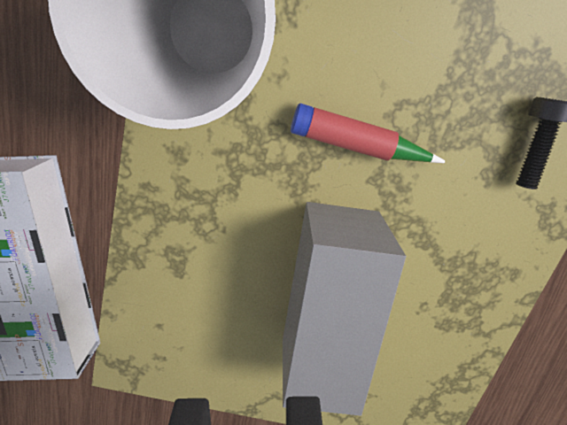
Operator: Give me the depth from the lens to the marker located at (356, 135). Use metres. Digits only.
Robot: 0.223
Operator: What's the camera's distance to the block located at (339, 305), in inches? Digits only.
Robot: 8.3
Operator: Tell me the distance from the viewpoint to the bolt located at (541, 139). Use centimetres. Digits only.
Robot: 22.6
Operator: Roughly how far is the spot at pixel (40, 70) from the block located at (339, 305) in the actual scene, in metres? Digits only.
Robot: 0.206
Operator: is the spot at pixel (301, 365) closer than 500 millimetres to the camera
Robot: yep
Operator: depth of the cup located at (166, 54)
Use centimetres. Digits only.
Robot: 20.5
